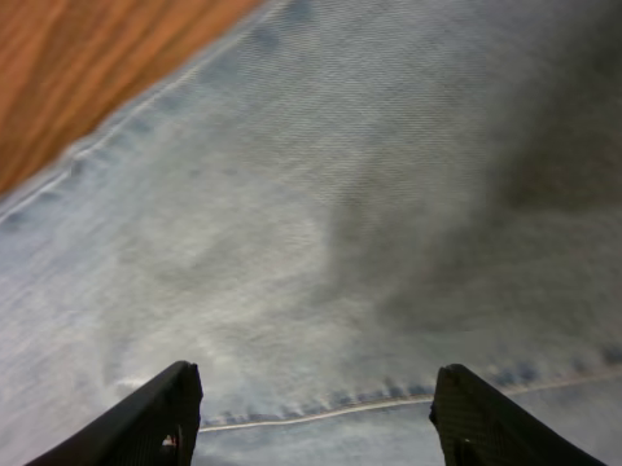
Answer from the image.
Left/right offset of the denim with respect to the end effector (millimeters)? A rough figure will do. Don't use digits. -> right by thirty-one millimetres
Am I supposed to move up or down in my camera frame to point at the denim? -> up
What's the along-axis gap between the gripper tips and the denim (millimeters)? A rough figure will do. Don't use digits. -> fifty-nine millimetres
